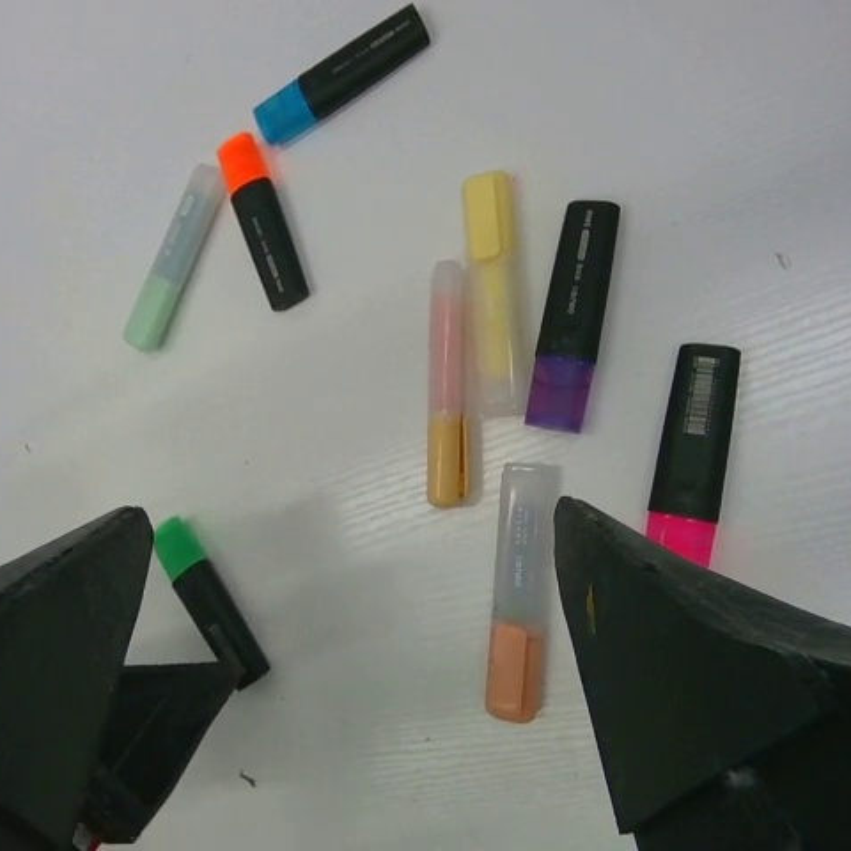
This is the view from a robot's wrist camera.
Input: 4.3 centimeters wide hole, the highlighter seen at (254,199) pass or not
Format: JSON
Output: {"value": true}
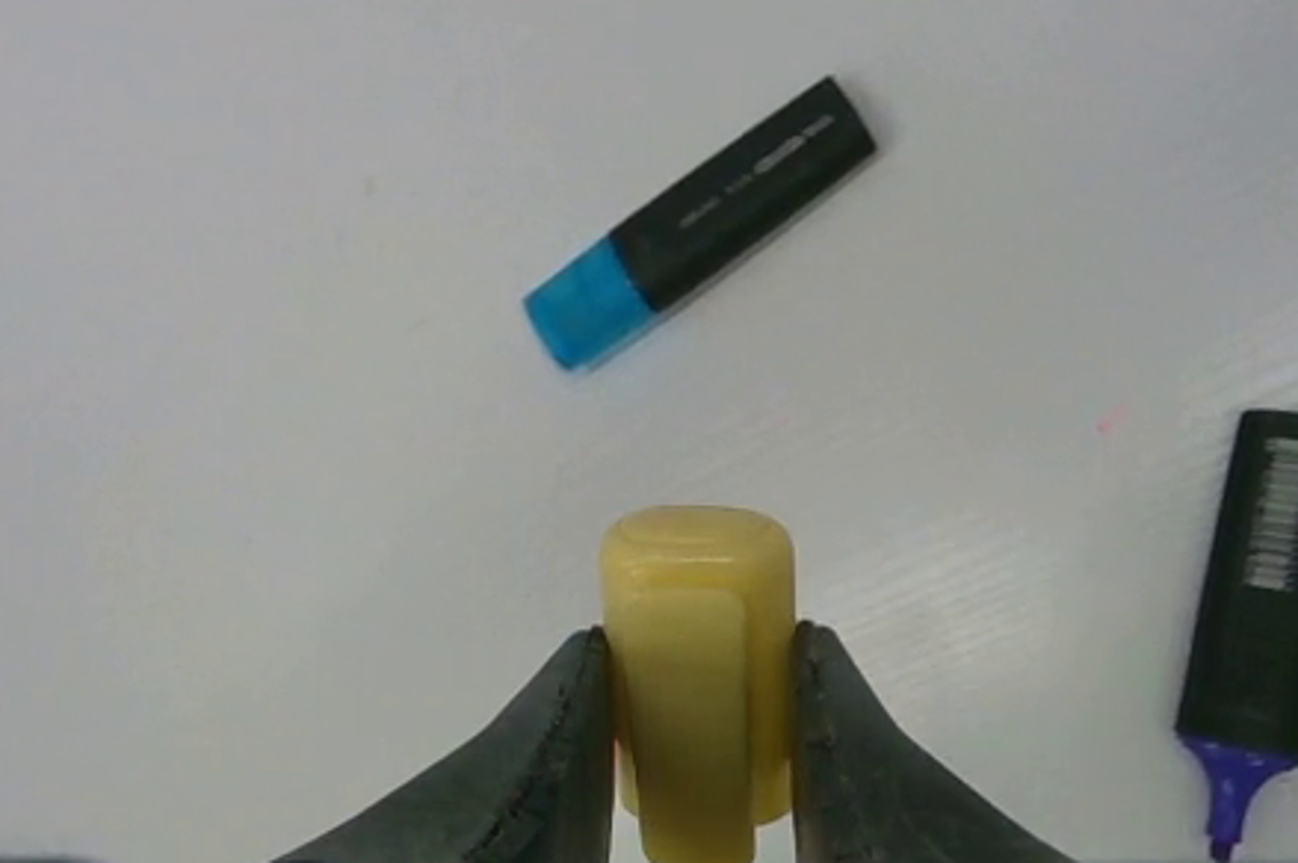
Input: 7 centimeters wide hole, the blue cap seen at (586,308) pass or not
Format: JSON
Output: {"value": true}
